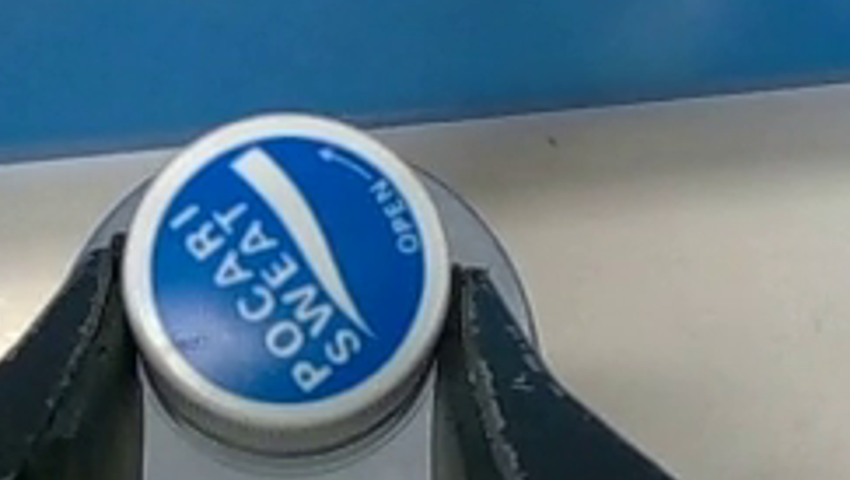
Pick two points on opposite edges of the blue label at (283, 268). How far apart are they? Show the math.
Actual size ≈ 2.5 cm
Endpoints: (168, 211), (409, 331)
Apparent size = √((409 − 168)² + (331 − 211)²) = 269 px
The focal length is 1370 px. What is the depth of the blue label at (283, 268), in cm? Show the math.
Depth = focal length × actual size / apparent size = 1370 × 2.5 / 269 = 12.7 cm
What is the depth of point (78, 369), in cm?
10.5
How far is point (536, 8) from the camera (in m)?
0.35
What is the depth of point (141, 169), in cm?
33.7
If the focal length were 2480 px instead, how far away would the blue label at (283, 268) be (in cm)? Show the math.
Depth = focal length × actual size / apparent size = 2480 × 2.5 / 269 = 23.0 cm
